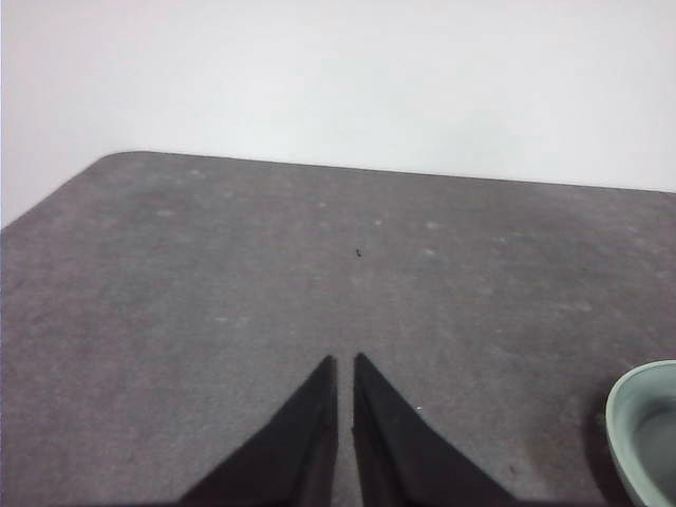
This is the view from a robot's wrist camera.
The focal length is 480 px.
[INFO] further back: the point at 212,202 or the green plate @ 641,421: the point at 212,202
[INFO] viewer distance to the point at 570,454: 11.2 inches
[INFO] lens-to-point at 522,152 distance: 28.7 inches
[INFO] the point at 187,35 z-depth: 24.6 inches
[INFO] the point at 61,203 distance from lens: 20.5 inches
[INFO] depth at the point at 82,392: 11.4 inches
